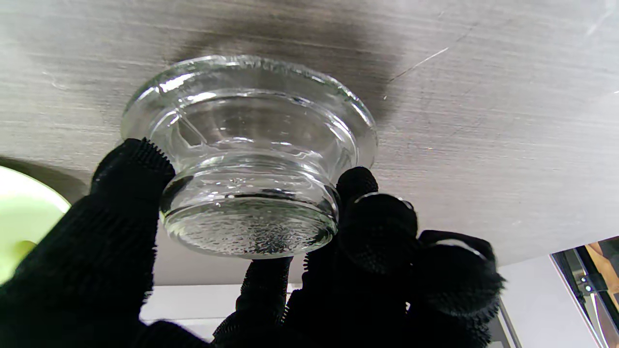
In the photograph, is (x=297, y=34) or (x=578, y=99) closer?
(x=297, y=34)

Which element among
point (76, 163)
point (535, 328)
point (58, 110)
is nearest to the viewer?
point (58, 110)

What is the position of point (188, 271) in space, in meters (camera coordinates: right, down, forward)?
(-0.164, 0.125, 0.381)

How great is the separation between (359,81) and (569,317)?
783 mm

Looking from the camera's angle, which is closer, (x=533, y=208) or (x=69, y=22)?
(x=69, y=22)

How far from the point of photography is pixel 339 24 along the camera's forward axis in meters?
0.08

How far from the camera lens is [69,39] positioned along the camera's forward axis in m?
0.08

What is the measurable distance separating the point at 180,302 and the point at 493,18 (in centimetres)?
53.5

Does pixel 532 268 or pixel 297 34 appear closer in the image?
pixel 297 34

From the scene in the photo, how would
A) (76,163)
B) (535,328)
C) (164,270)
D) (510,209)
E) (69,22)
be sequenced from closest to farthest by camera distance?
(69,22) < (76,163) < (510,209) < (164,270) < (535,328)

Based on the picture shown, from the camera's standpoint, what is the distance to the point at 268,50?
79 millimetres

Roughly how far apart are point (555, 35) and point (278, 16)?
87mm

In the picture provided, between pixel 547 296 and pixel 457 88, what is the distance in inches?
28.63

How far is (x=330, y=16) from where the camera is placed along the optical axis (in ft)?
0.24

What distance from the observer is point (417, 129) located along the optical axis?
0.12 meters

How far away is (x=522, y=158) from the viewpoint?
0.480 feet

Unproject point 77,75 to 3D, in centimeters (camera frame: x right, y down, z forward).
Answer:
(-7.5, -3.7, 8.7)

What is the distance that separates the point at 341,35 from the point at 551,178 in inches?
7.09

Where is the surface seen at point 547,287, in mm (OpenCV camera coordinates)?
(543, 227, 575)

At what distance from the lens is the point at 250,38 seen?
7.8cm

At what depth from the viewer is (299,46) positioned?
8.1cm

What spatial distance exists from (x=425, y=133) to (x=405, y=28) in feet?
0.19

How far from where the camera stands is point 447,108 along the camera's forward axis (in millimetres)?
109
